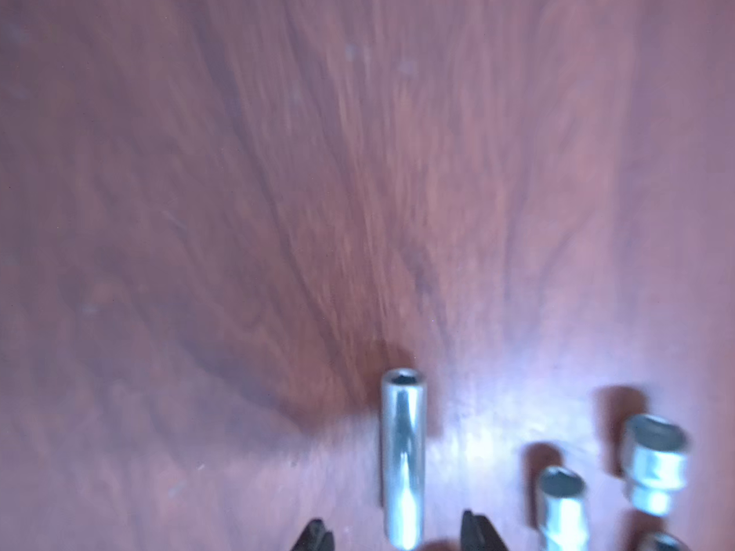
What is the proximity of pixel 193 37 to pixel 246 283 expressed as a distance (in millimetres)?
52

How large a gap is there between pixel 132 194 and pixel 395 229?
6.2cm

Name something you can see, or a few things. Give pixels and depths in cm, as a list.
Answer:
- long socket [402, 456]: 10.2 cm

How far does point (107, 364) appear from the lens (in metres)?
0.107

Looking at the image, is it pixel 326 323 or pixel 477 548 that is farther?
pixel 326 323

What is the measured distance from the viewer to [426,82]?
0.305ft

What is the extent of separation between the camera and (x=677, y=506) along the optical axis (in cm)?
11.7

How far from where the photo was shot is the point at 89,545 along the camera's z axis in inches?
4.70

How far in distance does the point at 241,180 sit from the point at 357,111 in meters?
0.031

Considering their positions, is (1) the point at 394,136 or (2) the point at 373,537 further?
(2) the point at 373,537

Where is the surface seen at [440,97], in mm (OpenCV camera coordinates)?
(17, -39, 94)

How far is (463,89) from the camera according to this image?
0.306ft

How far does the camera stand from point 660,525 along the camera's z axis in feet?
0.388

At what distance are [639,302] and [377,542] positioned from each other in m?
0.104

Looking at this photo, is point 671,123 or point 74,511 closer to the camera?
point 671,123

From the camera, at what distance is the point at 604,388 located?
0.108 meters

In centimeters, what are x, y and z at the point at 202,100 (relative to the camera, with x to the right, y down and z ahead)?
(-3.6, -3.6, 9.4)

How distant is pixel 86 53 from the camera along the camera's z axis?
93mm
